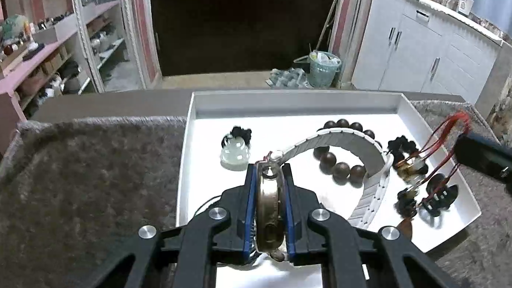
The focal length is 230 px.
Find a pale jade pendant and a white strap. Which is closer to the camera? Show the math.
Pale jade pendant: at (235, 155), depth ≈ 24.1 cm
White strap: at (345, 140), depth ≈ 12.5 cm
Depths: 12.5 < 24.1
Closer to the camera: white strap
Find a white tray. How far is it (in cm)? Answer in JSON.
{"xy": [290, 111], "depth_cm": 31.5}
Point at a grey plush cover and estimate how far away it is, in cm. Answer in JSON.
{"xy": [84, 182], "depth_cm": 19.2}
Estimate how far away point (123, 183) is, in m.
0.20
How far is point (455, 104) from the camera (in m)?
0.41
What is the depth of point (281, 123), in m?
0.30
